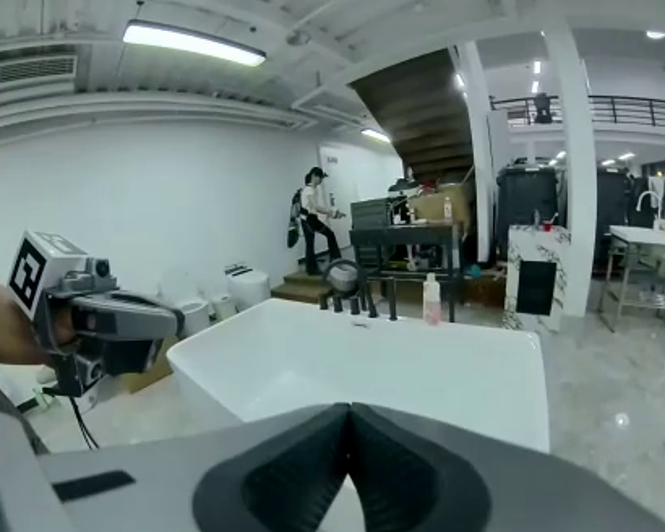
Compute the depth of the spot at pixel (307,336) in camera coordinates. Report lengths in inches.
approx. 53.4 in
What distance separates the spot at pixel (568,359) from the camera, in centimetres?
approx. 114.8 cm
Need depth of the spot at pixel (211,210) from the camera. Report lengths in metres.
approx. 2.935 m
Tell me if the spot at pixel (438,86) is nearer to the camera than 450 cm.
yes
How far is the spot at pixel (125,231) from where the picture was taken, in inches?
approx. 85.7 in
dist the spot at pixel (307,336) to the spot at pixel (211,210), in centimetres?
approx. 237.6 cm
